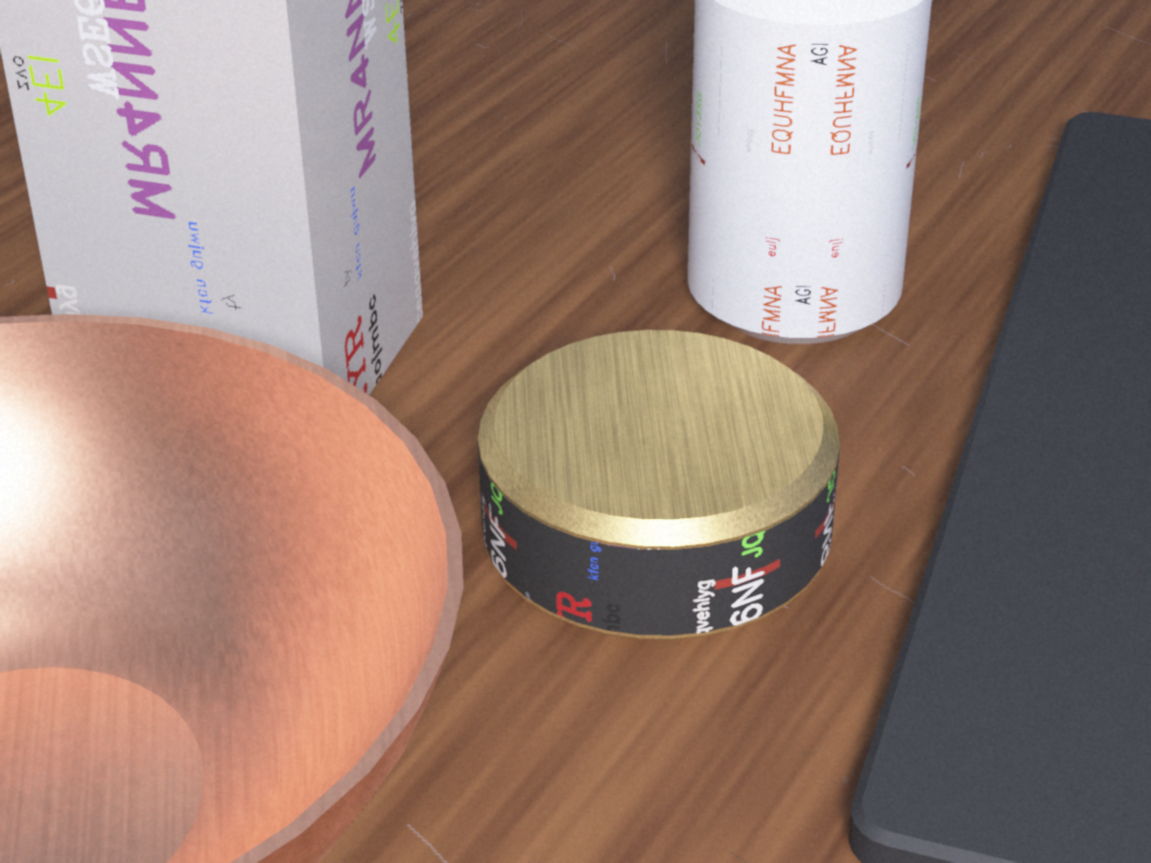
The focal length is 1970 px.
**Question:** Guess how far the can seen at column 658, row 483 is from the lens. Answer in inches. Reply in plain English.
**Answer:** The can seen at column 658, row 483 has a depth from the camera of 17.4 inches.

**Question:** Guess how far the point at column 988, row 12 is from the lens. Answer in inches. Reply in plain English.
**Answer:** The point at column 988, row 12 has a depth from the camera of 28.8 inches.

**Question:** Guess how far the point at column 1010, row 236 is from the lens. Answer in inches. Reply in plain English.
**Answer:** The point at column 1010, row 236 has a depth from the camera of 23.6 inches.

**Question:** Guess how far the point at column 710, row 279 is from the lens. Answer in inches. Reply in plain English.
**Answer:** The point at column 710, row 279 has a depth from the camera of 21.6 inches.

